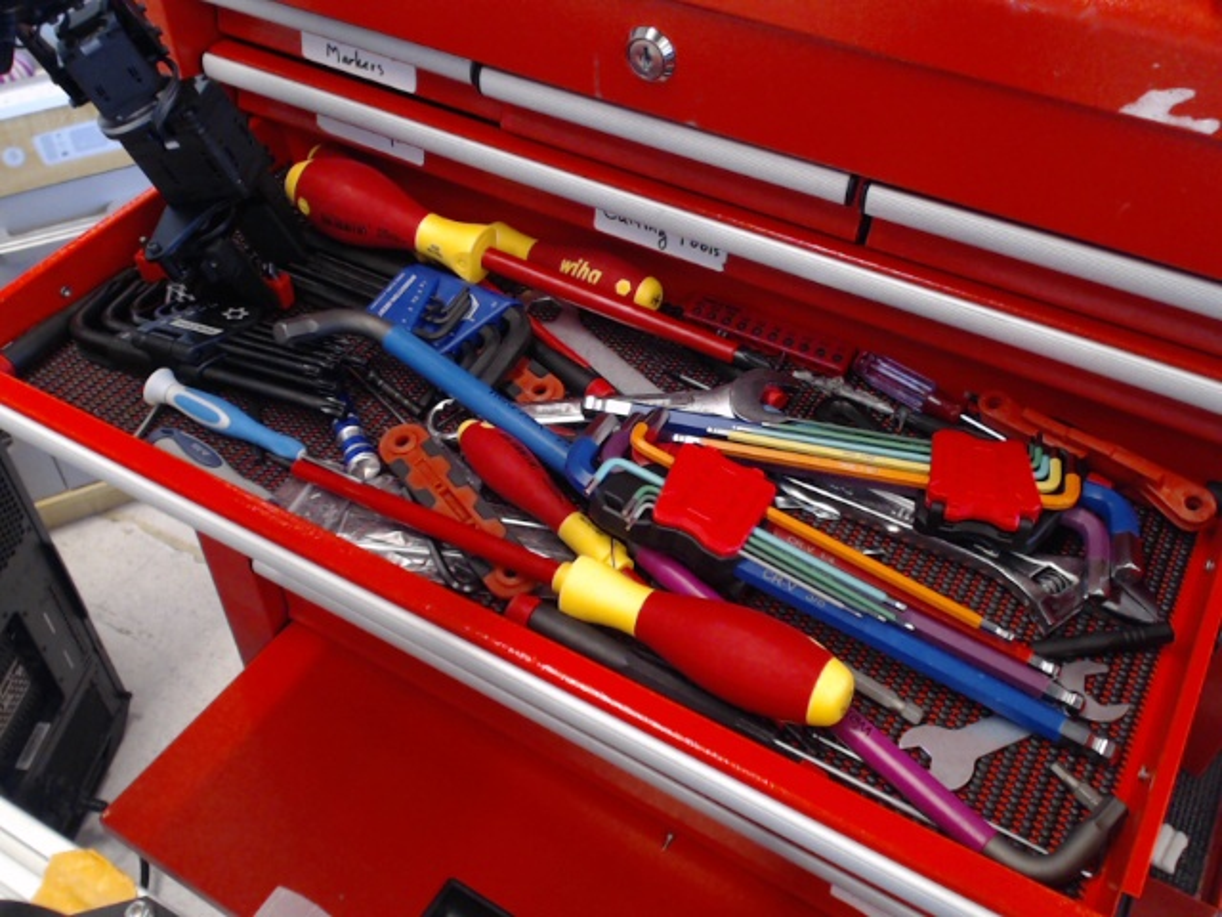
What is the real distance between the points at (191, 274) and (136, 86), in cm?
8.3
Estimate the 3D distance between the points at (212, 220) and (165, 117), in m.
0.065
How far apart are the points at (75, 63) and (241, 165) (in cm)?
7.6
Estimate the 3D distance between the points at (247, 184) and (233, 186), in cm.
0.6
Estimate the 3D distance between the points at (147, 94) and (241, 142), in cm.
4.2
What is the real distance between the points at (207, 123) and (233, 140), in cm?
1.7
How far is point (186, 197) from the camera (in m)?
0.533
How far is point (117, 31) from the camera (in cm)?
48.2
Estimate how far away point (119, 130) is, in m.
0.501
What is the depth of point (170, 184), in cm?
52.8
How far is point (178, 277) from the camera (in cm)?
52.7
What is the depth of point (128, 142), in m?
0.513
